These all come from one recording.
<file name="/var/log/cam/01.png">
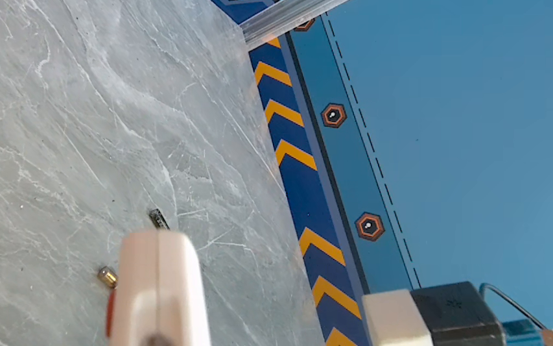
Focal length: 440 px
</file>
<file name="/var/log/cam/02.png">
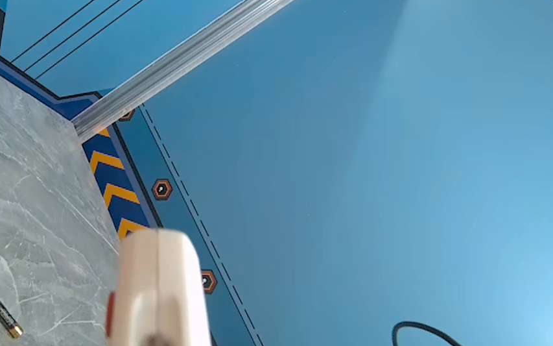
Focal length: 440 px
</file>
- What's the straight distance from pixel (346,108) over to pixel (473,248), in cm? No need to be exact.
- It's about 30 centimeters.
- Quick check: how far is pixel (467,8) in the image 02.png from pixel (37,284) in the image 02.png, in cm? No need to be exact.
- That's roughly 86 centimeters.
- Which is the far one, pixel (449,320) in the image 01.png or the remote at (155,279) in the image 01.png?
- It's pixel (449,320) in the image 01.png.
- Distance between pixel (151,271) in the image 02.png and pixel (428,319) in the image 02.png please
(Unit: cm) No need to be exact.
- My estimate is 81 centimeters.
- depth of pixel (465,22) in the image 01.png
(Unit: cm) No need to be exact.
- I'd say 81 centimeters.
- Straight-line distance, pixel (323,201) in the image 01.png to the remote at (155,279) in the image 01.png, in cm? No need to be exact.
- I get 80 centimeters.
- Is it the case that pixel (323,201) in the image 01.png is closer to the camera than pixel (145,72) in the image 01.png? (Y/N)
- N.
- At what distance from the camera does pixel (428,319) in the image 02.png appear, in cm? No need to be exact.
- Around 82 centimeters.
